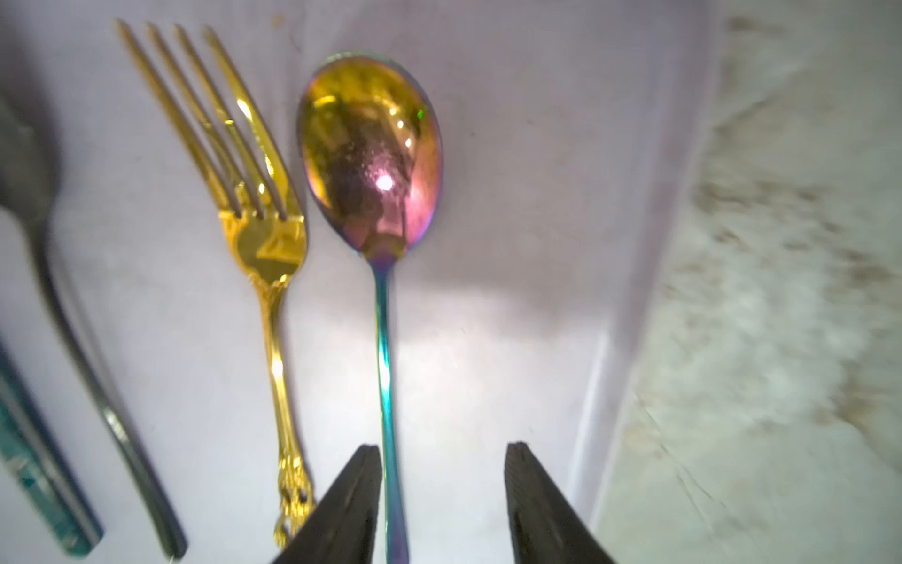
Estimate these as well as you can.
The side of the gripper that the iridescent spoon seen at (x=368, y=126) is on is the left.
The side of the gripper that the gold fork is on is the left.
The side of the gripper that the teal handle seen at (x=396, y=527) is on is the left.
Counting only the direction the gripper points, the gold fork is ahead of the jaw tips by 0.04 m.
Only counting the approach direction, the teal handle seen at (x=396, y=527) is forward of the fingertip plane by 0.02 m.
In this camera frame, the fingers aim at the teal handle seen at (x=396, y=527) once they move down.
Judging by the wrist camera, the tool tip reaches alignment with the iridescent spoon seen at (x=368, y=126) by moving up.
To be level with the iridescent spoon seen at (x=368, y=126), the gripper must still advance 0.03 m.
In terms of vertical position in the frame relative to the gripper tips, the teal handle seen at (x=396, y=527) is further down.
